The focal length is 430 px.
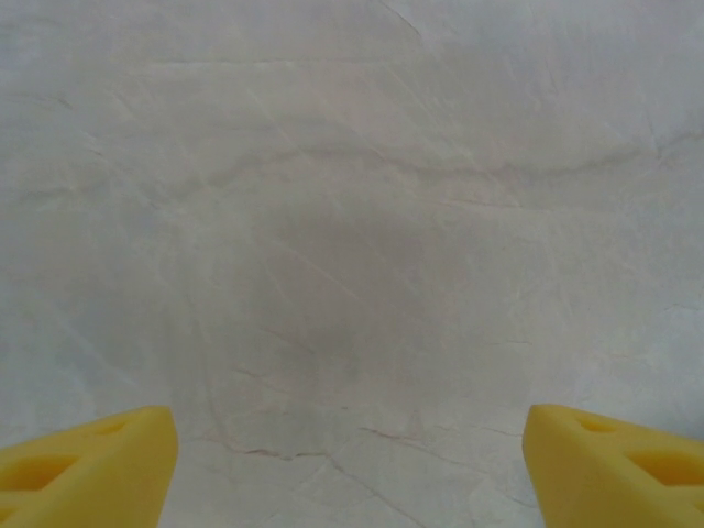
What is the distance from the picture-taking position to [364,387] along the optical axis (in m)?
0.16

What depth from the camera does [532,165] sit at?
184 millimetres

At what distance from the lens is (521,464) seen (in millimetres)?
158

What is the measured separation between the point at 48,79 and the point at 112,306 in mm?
102

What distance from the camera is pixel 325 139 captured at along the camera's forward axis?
181 mm

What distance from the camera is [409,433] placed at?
15.8cm

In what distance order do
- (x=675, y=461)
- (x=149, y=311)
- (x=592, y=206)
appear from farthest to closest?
(x=592, y=206) → (x=149, y=311) → (x=675, y=461)

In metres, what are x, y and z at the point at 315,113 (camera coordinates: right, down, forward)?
(-0.013, -0.064, 0.183)

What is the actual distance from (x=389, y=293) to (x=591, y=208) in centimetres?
9.5

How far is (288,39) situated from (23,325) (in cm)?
15.8

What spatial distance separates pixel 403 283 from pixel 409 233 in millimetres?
21

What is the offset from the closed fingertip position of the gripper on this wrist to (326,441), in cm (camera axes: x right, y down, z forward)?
(-0.8, 2.9, 6.3)

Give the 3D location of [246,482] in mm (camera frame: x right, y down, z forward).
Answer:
(-35, 77, 152)

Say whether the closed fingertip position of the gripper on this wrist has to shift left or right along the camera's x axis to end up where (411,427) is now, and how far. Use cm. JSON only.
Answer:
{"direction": "right", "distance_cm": 2.4}

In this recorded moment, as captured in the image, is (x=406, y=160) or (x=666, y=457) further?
(x=406, y=160)

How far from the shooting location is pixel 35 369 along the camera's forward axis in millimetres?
155

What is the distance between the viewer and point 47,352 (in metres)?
0.16

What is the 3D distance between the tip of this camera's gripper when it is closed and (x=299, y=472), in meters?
0.07

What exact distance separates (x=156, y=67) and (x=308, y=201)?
0.292 ft

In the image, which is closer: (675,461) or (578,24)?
(675,461)

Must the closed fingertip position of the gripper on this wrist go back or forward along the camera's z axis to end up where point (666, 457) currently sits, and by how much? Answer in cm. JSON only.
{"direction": "back", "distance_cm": 2.2}

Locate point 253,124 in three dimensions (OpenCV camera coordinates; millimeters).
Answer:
(-39, -59, 181)

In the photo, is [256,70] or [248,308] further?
[256,70]

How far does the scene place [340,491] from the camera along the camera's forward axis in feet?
0.50

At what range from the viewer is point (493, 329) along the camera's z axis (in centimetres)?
16.8

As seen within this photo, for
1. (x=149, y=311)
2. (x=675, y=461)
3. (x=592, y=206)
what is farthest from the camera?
(x=592, y=206)
